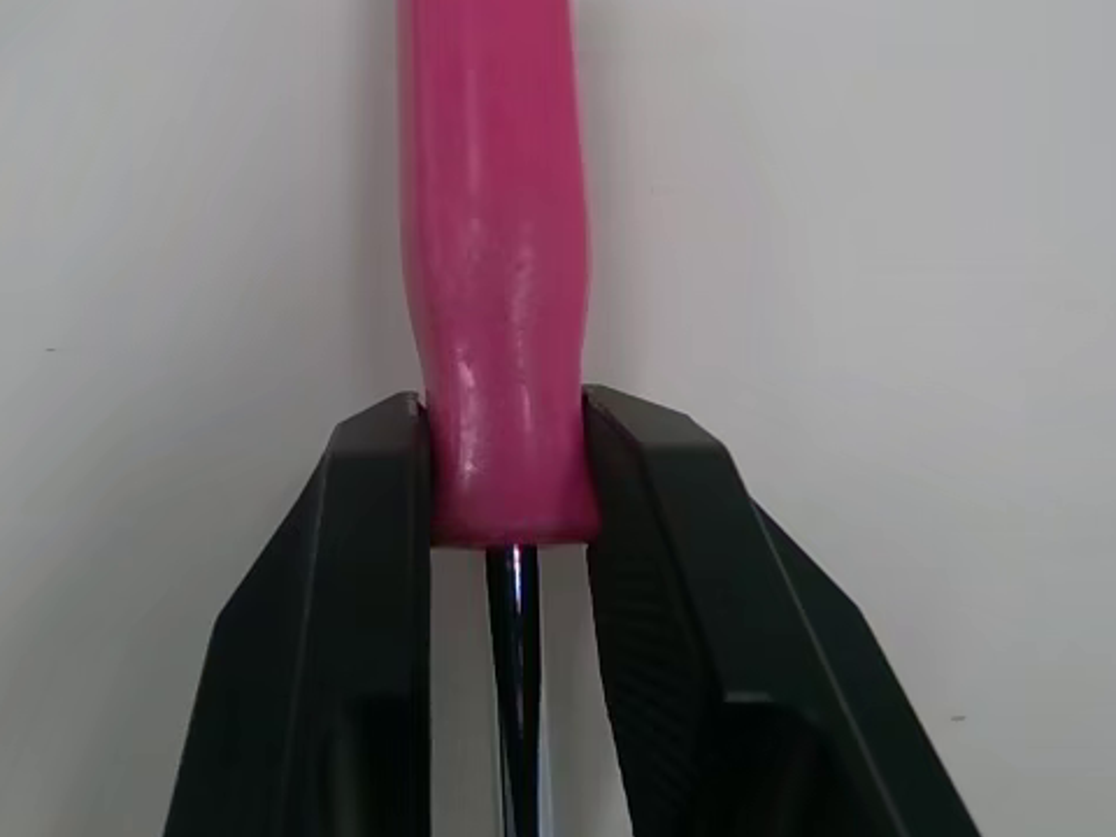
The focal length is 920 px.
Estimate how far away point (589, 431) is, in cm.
9.1
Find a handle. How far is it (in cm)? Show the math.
Location: (487, 240)
Endpoints: (402, 181), (581, 175)
Span in the image = √((581 - 402)² + (181 - 175)²) = 179 px
Physical span ≈ 2.0 cm
Depth = focal length · physical span / span in the image = 920 · 2.0 / 179 = 10.3 cm
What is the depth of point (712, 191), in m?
0.118
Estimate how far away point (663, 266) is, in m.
0.114
